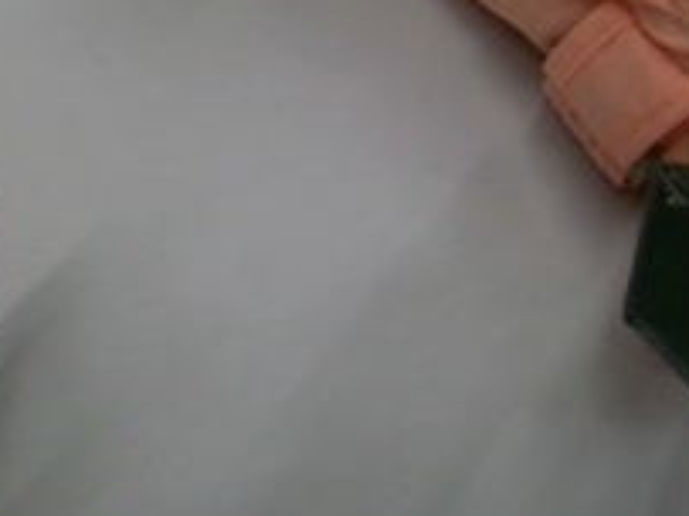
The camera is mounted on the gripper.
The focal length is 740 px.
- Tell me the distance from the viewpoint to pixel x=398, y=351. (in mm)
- From the viewpoint of this photo, pixel x=398, y=351 is 121 mm away.
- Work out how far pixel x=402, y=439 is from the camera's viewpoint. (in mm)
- Pixel x=402, y=439 has a depth from the camera of 116 mm.
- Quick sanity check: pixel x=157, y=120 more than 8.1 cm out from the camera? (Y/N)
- Y.
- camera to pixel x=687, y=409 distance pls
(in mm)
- Pixel x=687, y=409 sits 125 mm from the camera.
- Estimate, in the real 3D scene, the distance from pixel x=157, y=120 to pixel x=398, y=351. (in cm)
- Straight-line distance, pixel x=157, y=120 to pixel x=398, y=351: 5.8 cm.
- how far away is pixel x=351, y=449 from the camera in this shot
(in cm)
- Pixel x=351, y=449 sits 11.4 cm from the camera.
